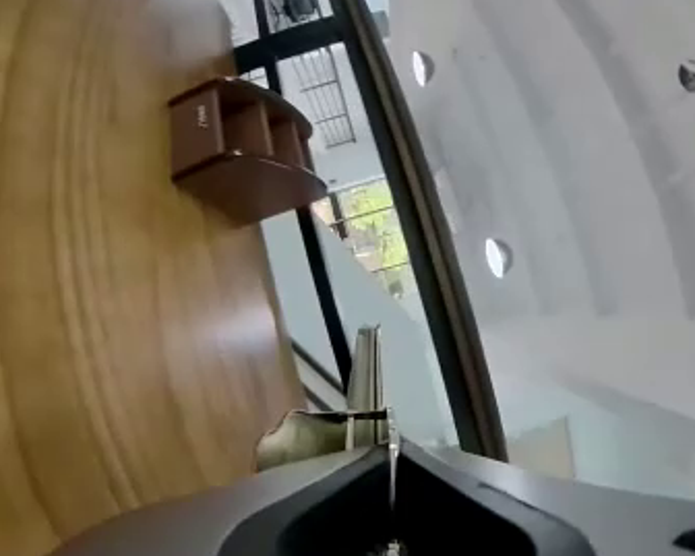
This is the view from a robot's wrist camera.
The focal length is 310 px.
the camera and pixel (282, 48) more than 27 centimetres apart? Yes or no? Yes
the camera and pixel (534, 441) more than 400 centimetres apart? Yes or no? No
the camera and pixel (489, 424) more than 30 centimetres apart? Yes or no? Yes
